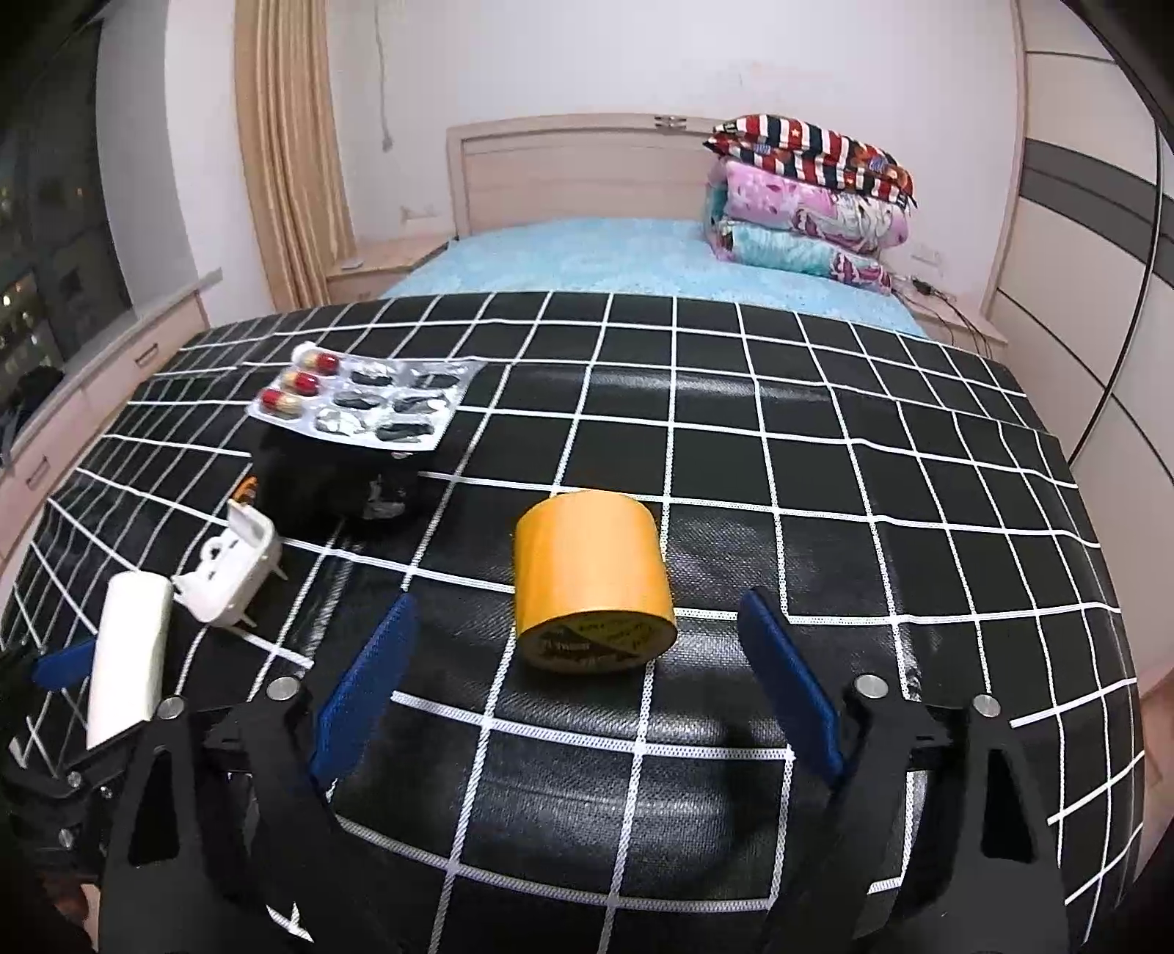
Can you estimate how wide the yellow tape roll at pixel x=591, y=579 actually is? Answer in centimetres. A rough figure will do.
4 centimetres

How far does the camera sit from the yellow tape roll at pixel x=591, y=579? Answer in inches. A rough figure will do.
4 inches

